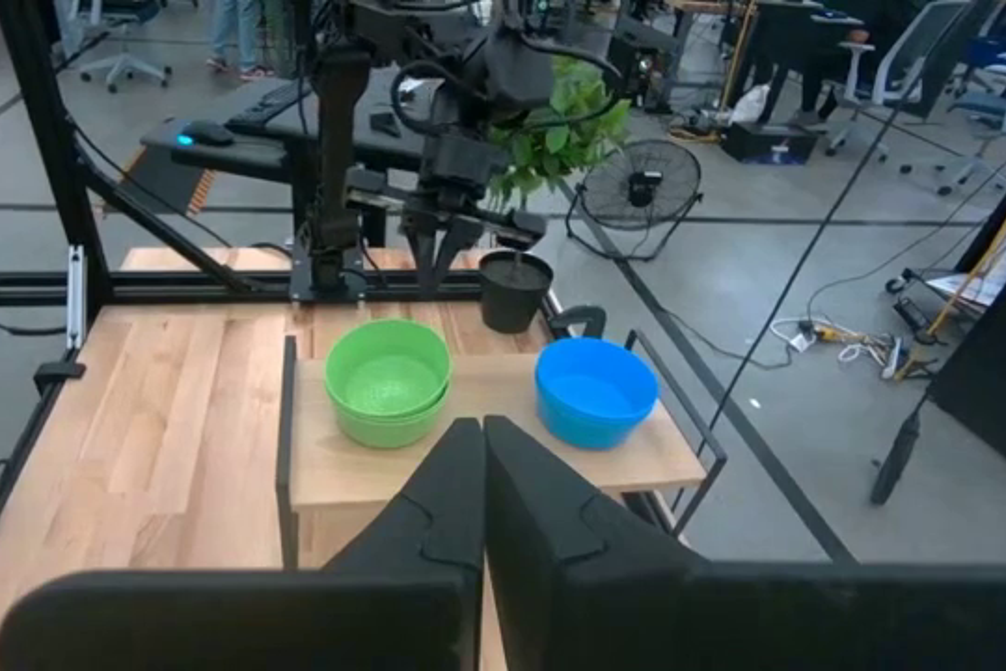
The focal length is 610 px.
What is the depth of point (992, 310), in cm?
198.1
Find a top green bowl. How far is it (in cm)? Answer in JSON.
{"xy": [386, 360], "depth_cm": 62.8}
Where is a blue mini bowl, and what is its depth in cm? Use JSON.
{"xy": [593, 379], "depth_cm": 63.1}
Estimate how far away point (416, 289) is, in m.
1.032
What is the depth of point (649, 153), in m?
2.704
